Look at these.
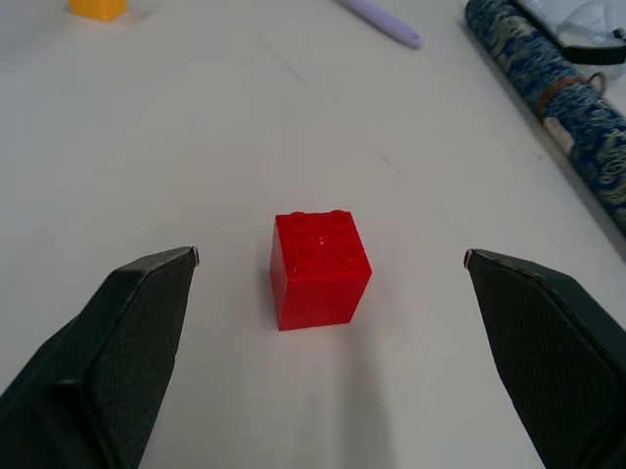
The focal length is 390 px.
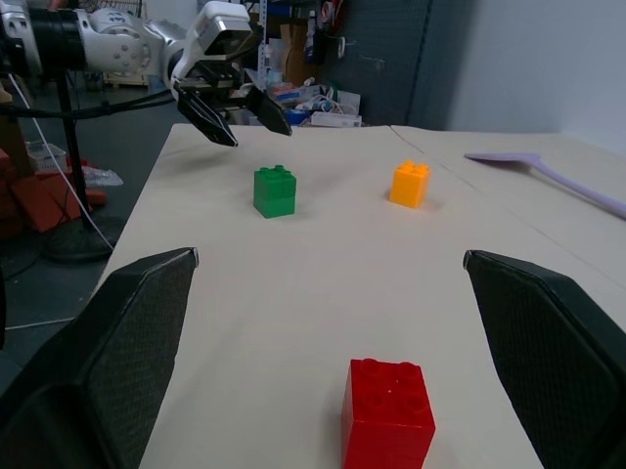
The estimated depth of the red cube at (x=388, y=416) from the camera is 14.3 cm.
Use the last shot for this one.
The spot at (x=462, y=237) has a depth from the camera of 36.0 cm.
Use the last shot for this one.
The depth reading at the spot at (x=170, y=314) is 8.2 cm.
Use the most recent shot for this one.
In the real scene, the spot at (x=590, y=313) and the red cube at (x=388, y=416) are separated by 9.8 cm, point to point.
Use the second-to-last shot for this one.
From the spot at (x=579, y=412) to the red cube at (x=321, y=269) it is 8.8 cm.
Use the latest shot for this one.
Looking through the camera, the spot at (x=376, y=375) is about 15.8 cm away.
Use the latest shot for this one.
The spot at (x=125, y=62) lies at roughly 38.3 cm from the camera.
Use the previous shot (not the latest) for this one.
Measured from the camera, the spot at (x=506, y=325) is 8.1 cm away.
